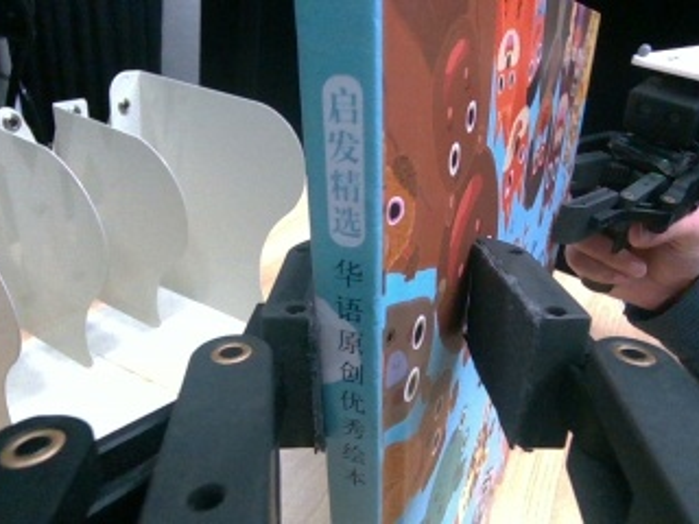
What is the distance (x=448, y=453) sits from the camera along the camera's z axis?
13.8 centimetres

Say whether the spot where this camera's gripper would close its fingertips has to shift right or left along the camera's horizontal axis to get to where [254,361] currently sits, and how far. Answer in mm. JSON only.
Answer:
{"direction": "left", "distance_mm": 26}

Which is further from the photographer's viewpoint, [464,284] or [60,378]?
[60,378]

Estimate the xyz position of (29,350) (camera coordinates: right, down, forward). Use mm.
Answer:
(-213, 59, 320)

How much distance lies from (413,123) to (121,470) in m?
0.061

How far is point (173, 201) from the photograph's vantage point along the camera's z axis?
10.77 inches

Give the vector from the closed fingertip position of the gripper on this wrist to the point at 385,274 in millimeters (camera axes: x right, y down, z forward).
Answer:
(-7, -6, -44)

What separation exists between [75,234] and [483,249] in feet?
0.710

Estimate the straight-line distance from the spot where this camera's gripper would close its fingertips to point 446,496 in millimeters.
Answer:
79

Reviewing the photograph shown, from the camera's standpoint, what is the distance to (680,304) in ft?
1.087

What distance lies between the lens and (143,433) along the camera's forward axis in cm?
6.4

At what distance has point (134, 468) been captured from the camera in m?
0.064

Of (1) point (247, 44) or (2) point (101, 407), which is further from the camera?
(1) point (247, 44)

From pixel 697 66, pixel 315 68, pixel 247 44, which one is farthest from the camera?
pixel 247 44

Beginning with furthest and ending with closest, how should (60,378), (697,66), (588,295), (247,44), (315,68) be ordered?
1. (247,44)
2. (588,295)
3. (60,378)
4. (697,66)
5. (315,68)

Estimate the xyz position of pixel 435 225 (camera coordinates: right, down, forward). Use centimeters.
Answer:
(1.5, -0.6, 8.2)

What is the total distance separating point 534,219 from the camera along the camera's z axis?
19.2 centimetres

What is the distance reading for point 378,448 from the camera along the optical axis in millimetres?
81

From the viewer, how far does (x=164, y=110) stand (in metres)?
0.331

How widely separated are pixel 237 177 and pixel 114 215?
8.1 cm

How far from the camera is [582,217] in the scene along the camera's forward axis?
0.824 ft

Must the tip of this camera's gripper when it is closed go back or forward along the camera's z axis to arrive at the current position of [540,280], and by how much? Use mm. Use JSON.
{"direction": "back", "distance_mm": 29}

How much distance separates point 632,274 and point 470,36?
0.297 m

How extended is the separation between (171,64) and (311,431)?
2517mm

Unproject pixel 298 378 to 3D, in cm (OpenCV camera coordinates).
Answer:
(-0.8, 1.9, 7.9)

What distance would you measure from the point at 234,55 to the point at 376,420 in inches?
56.82
